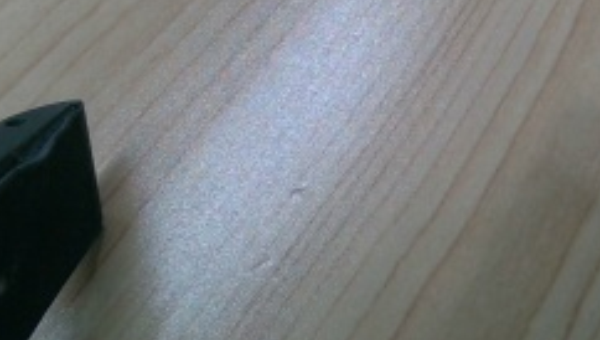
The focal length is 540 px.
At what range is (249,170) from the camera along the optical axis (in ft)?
0.330

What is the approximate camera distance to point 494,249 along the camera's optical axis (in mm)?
94

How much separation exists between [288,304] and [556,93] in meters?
0.066

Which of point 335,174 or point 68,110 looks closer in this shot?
point 68,110

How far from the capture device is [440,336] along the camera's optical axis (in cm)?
9.0

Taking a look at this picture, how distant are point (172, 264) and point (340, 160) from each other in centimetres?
3.5

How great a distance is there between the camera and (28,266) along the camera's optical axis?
71 mm

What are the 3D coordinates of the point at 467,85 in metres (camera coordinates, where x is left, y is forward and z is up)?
(-0.033, 0.104, 0.017)

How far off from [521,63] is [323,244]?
0.178ft

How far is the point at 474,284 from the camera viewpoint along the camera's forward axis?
93 millimetres

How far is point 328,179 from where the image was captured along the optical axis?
0.326 feet

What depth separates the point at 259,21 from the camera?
111mm

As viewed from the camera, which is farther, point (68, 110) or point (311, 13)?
point (311, 13)

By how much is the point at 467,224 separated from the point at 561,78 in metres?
0.037

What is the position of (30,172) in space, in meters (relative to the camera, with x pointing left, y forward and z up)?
(0.034, 0.070, 0.000)

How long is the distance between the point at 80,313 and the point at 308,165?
0.151 ft

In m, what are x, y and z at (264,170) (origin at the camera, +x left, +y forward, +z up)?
(0.006, 0.100, 0.000)

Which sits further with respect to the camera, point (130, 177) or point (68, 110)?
point (130, 177)

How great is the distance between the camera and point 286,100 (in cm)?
10.5

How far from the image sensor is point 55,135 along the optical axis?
0.245ft

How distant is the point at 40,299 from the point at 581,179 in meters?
0.091
